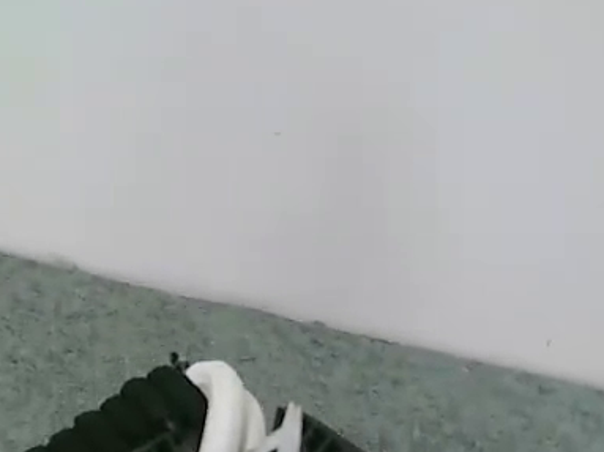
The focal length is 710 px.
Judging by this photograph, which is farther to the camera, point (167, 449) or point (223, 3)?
point (223, 3)

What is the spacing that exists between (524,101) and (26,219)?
315 mm

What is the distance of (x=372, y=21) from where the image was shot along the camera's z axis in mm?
376

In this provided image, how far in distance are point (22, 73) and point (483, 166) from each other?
26.7 cm

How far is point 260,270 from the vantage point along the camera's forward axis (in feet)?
1.565

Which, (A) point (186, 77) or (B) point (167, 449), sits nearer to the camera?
(B) point (167, 449)

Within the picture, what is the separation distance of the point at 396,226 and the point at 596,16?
0.162 m

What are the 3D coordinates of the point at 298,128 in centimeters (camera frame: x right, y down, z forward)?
(-0.2, -5.7, 42.0)

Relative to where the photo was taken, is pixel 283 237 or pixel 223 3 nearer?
pixel 223 3

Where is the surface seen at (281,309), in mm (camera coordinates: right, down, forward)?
(-14, 57, 479)

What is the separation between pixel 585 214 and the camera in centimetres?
43.4

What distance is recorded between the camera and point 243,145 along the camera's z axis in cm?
43.0

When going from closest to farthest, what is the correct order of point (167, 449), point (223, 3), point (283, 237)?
point (167, 449)
point (223, 3)
point (283, 237)

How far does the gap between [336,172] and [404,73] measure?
2.95 inches

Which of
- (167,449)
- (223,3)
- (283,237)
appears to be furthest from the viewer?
(283,237)

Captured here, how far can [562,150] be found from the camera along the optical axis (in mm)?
408

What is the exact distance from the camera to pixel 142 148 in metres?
0.435

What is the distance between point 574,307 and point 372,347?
0.458 feet

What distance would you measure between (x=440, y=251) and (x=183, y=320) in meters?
0.172

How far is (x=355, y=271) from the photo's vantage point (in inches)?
18.85

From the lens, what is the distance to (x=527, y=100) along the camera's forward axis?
15.43 inches

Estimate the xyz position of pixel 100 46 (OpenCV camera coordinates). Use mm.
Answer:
(-109, -96, 394)

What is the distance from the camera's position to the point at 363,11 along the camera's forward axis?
373 millimetres
